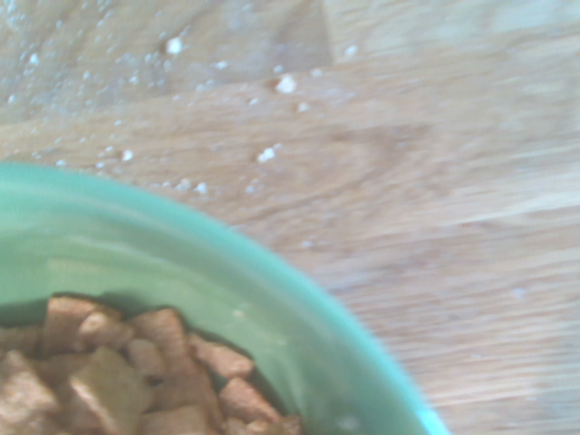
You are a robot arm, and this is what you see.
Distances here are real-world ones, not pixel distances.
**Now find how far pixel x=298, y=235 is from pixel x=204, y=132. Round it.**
About 4 centimetres

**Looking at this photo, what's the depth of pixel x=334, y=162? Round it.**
About 15 centimetres

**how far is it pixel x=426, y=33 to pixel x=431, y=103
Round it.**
About 2 centimetres

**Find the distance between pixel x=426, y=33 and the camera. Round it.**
About 15 centimetres

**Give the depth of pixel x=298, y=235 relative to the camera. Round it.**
About 16 centimetres

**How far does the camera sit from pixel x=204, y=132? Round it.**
About 16 centimetres

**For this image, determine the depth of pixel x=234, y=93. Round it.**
About 15 centimetres

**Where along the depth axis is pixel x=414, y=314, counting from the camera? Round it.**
About 15 centimetres

